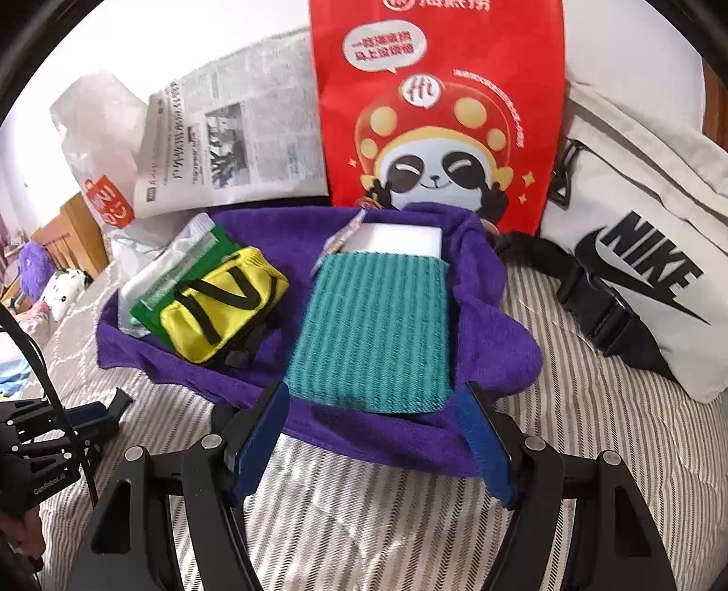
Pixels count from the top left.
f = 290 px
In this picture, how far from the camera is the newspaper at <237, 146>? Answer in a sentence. Along the camera's viewing axis, the newspaper at <237, 146> is 28.2 centimetres out.
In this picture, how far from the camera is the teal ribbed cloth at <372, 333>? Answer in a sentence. Along the camera's viewing axis, the teal ribbed cloth at <372, 333> is 15.6 centimetres out.
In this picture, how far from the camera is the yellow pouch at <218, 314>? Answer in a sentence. Along the camera's viewing axis, the yellow pouch at <218, 314> is 20.0 centimetres out.
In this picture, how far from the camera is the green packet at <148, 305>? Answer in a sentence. Along the camera's viewing axis, the green packet at <148, 305> is 19.7 centimetres out.
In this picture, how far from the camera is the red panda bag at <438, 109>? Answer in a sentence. Along the camera's viewing axis, the red panda bag at <438, 109> is 20.9 centimetres out.
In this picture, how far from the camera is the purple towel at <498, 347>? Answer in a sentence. Along the camera's viewing axis, the purple towel at <498, 347> is 14.5 centimetres out.
